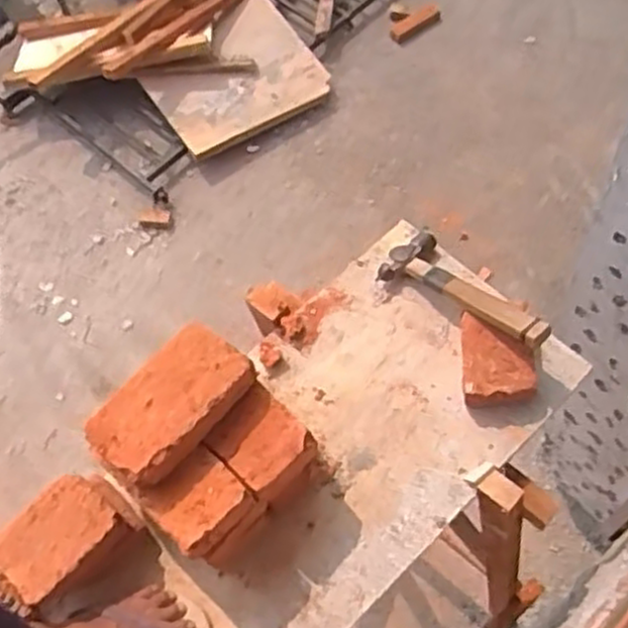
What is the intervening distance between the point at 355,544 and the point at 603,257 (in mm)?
660

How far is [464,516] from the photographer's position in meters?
1.608

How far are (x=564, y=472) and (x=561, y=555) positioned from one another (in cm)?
23.9

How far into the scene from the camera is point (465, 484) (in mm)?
1050

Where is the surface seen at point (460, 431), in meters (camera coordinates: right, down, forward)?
(0.214, 0.171, 1.093)

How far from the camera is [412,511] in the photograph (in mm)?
1052

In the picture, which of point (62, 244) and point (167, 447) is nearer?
point (167, 447)

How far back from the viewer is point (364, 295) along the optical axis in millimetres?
1222

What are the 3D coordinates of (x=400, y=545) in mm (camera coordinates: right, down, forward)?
(119, 318, 1033)

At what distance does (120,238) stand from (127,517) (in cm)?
192.1

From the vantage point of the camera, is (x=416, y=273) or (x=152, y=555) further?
(x=416, y=273)

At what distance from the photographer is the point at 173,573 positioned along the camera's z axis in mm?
1051

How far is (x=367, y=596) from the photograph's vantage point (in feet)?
3.323

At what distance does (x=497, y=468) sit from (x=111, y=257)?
2.054 meters

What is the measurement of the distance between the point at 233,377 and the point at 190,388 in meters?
0.054

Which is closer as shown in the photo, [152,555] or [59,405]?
[152,555]

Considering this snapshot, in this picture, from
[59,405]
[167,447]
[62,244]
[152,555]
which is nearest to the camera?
[167,447]

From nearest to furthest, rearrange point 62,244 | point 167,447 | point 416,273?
point 167,447 → point 416,273 → point 62,244

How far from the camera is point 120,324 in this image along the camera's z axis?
2.729 metres

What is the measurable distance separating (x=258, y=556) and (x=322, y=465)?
0.496 feet

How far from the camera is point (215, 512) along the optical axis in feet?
3.058

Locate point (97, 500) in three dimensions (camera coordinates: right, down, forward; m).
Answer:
(-0.275, 0.241, 1.021)

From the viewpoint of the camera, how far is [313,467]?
43.03 inches
